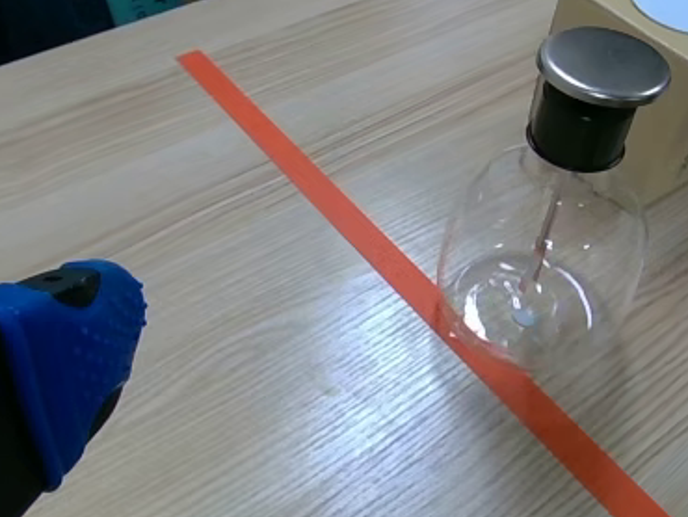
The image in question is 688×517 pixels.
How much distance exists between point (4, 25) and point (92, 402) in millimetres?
534

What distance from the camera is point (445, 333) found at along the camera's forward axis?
1.220ft

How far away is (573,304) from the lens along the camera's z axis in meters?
0.328

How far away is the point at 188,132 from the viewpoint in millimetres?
474

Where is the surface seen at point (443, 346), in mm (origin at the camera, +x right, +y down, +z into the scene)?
(50, 44, 367)

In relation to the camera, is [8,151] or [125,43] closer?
[8,151]

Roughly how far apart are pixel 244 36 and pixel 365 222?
0.208 metres

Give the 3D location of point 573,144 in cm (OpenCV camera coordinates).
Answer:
(8.8, -4.4, 27.5)

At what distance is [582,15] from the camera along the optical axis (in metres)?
0.395

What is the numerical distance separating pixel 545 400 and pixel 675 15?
0.212 m

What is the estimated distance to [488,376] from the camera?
13.95 inches

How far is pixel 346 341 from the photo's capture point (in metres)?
0.369

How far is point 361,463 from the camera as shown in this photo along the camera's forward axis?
32.6 cm

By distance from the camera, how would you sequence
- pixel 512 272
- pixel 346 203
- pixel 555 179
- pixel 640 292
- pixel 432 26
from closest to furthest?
pixel 555 179, pixel 512 272, pixel 640 292, pixel 346 203, pixel 432 26

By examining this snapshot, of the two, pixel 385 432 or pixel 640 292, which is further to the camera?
pixel 640 292

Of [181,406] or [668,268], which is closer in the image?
[181,406]

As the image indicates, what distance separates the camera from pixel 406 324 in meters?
0.375

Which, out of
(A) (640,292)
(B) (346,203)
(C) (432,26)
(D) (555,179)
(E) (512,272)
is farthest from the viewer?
(C) (432,26)

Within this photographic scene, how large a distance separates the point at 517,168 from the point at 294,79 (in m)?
0.244

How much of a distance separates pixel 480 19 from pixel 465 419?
34.5 centimetres

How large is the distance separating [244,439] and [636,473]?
17.8 centimetres

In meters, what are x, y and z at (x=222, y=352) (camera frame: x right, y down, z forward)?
(-0.060, 0.047, 0.365)

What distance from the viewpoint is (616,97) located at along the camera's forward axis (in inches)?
9.88
